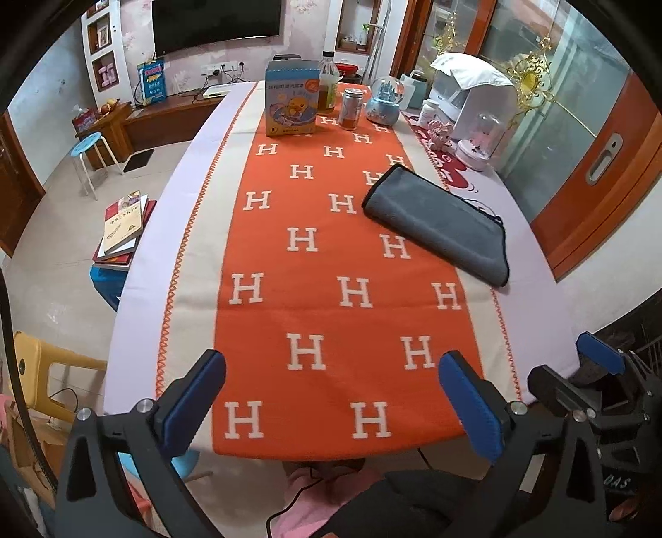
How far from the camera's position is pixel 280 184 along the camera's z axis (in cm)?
45.0

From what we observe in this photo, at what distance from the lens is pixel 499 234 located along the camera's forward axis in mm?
450

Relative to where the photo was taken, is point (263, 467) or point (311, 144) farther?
point (263, 467)

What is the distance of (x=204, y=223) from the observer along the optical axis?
0.39m

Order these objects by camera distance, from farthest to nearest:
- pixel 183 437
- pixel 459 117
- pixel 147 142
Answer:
pixel 147 142, pixel 459 117, pixel 183 437

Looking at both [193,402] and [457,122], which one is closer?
[193,402]

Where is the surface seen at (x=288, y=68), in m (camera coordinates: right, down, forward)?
(-0.090, -0.460, 0.404)

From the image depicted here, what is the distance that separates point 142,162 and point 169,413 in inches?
95.26

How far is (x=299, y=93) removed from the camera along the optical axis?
453mm

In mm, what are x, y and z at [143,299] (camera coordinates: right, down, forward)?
(-279, 28, 307)

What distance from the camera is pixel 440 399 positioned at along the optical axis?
29.1 cm

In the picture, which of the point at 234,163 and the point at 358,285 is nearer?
the point at 358,285

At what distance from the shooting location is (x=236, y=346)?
29.7 centimetres

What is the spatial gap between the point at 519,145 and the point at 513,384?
842 millimetres

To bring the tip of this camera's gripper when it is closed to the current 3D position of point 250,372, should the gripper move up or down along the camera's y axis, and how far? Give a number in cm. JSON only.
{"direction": "down", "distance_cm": 7.6}

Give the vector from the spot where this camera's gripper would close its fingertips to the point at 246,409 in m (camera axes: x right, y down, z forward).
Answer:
(-0.098, 0.117, 0.130)

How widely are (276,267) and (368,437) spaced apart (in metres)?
0.26

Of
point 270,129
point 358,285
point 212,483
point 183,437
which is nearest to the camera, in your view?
point 183,437

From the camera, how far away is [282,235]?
1.281 feet

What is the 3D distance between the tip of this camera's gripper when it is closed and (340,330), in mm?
198

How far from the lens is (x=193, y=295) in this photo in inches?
12.67

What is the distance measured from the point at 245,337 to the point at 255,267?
0.344 feet

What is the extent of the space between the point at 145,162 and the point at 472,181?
231.8 cm

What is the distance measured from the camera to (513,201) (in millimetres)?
561

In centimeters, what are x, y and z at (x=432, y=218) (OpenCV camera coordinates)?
(19.1, -11.5, 43.7)

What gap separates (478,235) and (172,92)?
2644mm

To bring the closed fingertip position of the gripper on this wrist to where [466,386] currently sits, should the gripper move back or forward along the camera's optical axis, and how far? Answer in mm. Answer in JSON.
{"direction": "back", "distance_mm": 47}
